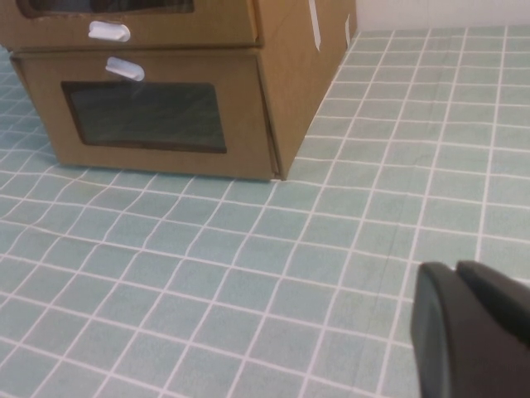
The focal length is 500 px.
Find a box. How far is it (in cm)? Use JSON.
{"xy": [214, 112], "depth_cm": 49.4}
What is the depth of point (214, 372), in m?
0.368
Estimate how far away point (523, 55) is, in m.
0.628
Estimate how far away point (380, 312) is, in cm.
38.1
